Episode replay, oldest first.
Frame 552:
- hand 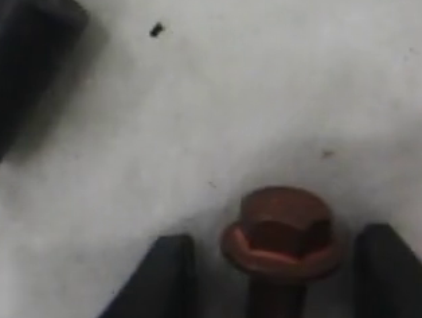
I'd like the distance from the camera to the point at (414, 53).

The distance from the camera to the point at (414, 53) is 11.9 cm.

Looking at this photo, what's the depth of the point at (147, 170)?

From where the picture was taken, the point at (147, 170) is about 12.9 cm away.

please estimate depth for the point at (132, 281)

From where the picture was taken, the point at (132, 281) is about 10.2 cm away.

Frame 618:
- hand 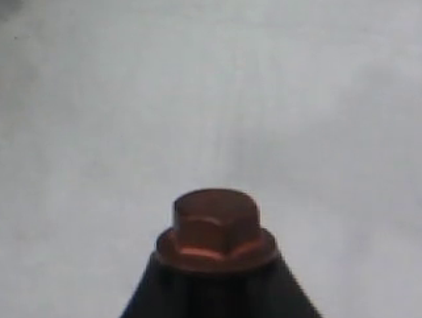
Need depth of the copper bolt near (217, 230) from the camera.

Relative to the camera, the copper bolt near (217, 230) sits at a depth of 9.7 cm.

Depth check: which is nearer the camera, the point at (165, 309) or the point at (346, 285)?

Of the point at (165, 309) and the point at (346, 285), the camera is closer to the point at (165, 309).

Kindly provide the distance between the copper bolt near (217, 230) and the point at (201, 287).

The segment joining the copper bolt near (217, 230) and the point at (201, 287) has a length of 0.9 cm.

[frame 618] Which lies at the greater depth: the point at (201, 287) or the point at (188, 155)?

Comparing the point at (188, 155) and the point at (201, 287), the more distant object is the point at (188, 155).

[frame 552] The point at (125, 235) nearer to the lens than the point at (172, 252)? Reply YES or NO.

NO

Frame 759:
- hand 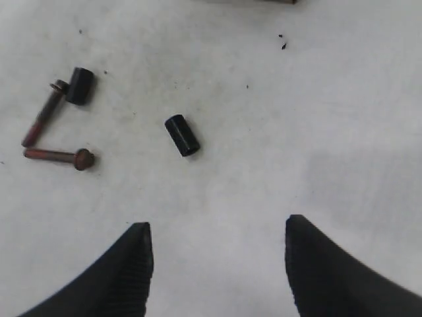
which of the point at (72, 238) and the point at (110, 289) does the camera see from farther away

Comparing how far the point at (72, 238) and the point at (110, 289) are from the camera, the farther is the point at (72, 238).

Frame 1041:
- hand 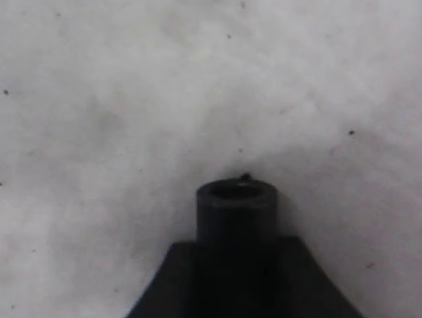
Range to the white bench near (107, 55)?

Measured from the camera, the white bench near (107, 55) is 10.1 cm away.

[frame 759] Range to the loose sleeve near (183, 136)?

The camera is separated from the loose sleeve near (183, 136) by 25.3 cm.

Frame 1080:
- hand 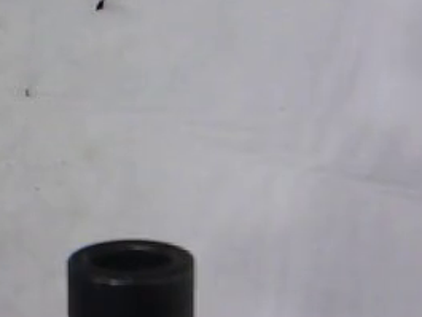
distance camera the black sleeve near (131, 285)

The z-distance from the camera to the black sleeve near (131, 285) is 9.9 cm.

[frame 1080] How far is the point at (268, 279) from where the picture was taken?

Looking through the camera, the point at (268, 279) is about 28.2 cm away.

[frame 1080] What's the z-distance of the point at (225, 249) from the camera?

The camera is separated from the point at (225, 249) by 28.2 cm.

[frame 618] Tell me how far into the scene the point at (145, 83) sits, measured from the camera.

The distance from the camera to the point at (145, 83) is 28.2 cm.

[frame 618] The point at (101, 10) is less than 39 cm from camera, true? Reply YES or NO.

YES

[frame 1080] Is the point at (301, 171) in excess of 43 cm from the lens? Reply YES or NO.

NO

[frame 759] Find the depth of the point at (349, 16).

The depth at the point at (349, 16) is 25.2 cm.

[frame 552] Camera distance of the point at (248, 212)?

The range from the camera to the point at (248, 212) is 11.9 cm.

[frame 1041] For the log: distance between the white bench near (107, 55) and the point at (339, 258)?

Taking depth into account, the white bench near (107, 55) and the point at (339, 258) are 6.8 cm apart.

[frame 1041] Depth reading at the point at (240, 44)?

Along the camera's viewing axis, the point at (240, 44) is 9.9 cm out.

